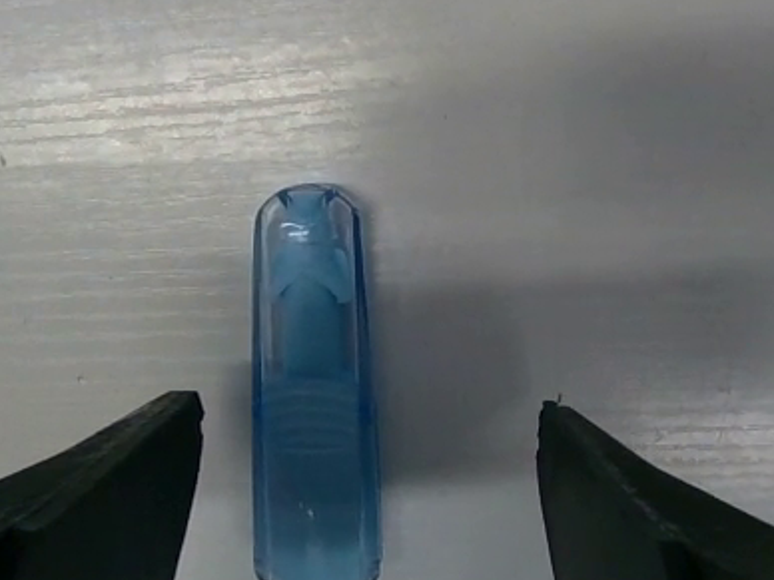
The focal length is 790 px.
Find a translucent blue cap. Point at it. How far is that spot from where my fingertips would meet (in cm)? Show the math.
Where the fingertips would meet: at (363, 417), depth ≈ 14.9 cm
Translucent blue cap: at (312, 419), depth ≈ 15.3 cm
Forward = object depth - fingertip depth = 15.3 - 14.9 = 0.4 cm
Right of the fingertips ≈ -1.0 cm
Down from the fingertips ≈ 0.1 cm
Total distance = √(forward² + right² + down²) = √(0.4² + (-1.0)² + 0.1²) = 1.1 cm
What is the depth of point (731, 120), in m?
0.149
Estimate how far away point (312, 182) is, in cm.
15.4
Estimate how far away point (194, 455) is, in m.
0.148
